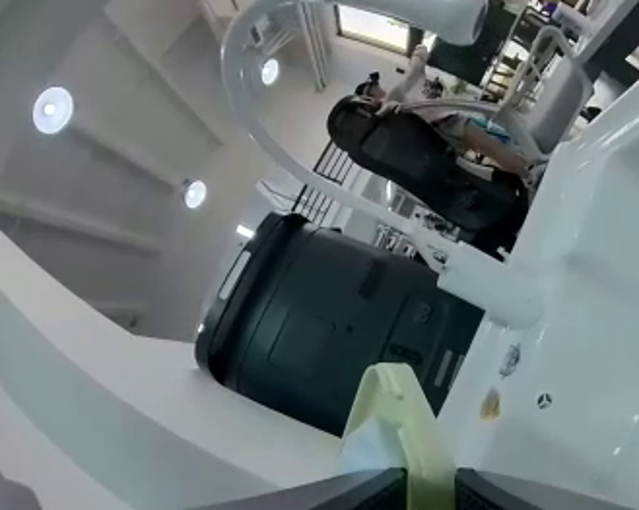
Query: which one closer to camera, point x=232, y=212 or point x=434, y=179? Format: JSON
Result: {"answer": "point x=434, y=179"}
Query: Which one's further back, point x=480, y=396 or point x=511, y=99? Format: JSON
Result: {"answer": "point x=511, y=99"}
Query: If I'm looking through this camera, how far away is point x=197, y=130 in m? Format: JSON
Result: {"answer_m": 5.744}
